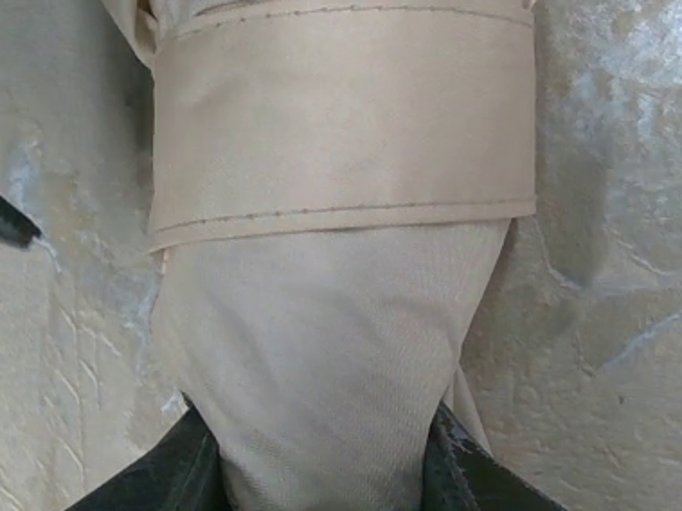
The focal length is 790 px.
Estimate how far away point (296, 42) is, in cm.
9.9
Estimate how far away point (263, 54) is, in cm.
10.0
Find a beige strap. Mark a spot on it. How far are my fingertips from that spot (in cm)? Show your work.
Where the fingertips would meet: pixel (326, 450), depth: about 14.8 cm
Beige strap: pixel (346, 101), depth: about 10.0 cm
Ahead = object depth - fingertip depth = 10.0 - 14.8 = -4.8 cm
Right of the fingertips: about 0.3 cm
Down from the fingertips: about -5.3 cm
Straight-line distance = sqrt(ahead^2 + right^2 + down^2) = sqrt((-4.8)^2 + 0.3^2 + (-5.3)^2) = 7.2 cm
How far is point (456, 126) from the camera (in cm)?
10.4
